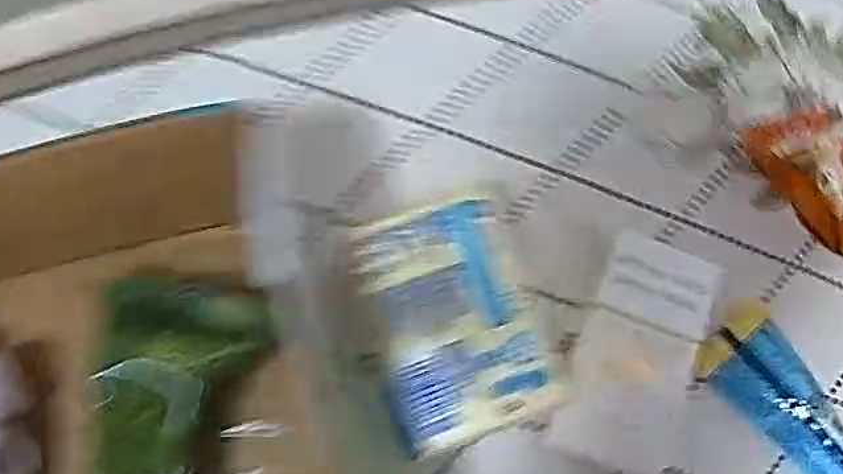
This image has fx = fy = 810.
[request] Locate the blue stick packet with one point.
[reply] <825, 445>
